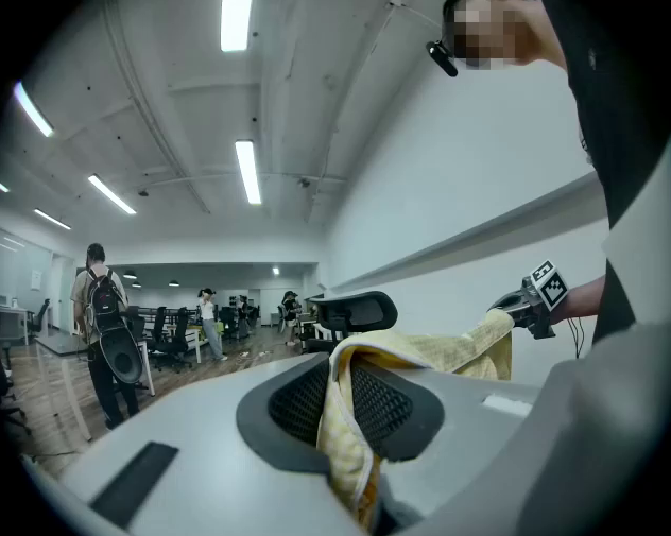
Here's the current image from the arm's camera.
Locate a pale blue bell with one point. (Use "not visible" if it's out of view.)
not visible

In this picture, how far from the camera is the chair @ (353, 311) in meters? (Use "not visible" if it's out of view.)
0.58 m

I want to know how far point (208, 209) is from the camera. [meters]
3.15 m

